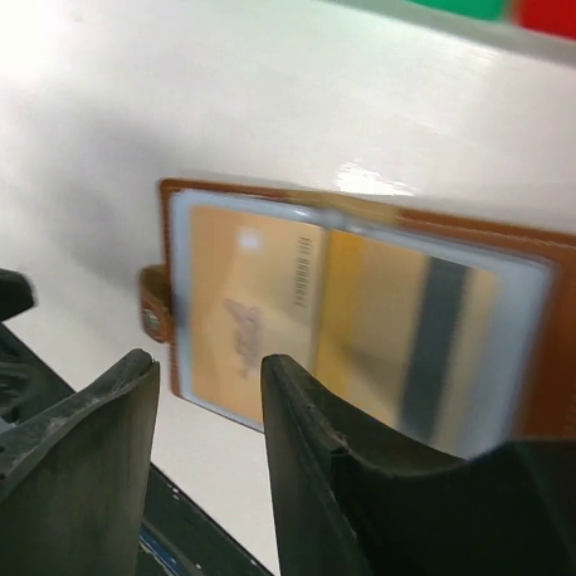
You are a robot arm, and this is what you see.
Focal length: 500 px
Is it true that the part of the card holder near <464, 330> is anywhere but the right half of the image?
No
Would the horizontal pixel coordinate of the centre be smaller than that of the card holder near <464, 330>?
Yes
